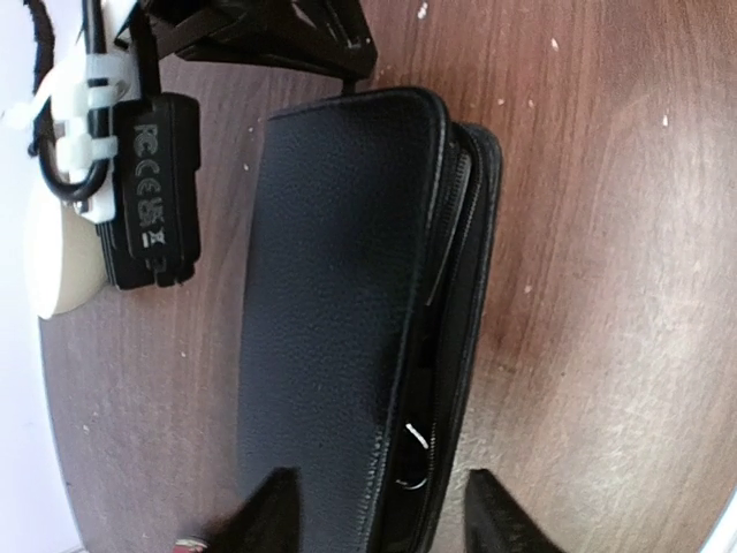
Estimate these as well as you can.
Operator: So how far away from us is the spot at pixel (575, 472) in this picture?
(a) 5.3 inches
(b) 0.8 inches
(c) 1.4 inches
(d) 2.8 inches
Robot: (a) 5.3 inches
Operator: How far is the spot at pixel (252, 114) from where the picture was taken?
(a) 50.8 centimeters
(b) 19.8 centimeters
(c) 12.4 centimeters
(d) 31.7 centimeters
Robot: (b) 19.8 centimeters
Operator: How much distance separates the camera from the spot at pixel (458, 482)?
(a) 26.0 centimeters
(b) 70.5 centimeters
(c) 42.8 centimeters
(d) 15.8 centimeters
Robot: (d) 15.8 centimeters
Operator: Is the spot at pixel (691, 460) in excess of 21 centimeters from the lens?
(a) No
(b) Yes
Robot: (a) No
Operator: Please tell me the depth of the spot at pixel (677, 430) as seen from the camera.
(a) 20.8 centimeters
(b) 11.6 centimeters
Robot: (b) 11.6 centimeters
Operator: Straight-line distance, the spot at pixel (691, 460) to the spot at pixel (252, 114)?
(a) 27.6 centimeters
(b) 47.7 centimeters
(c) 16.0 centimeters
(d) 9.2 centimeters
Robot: (a) 27.6 centimeters
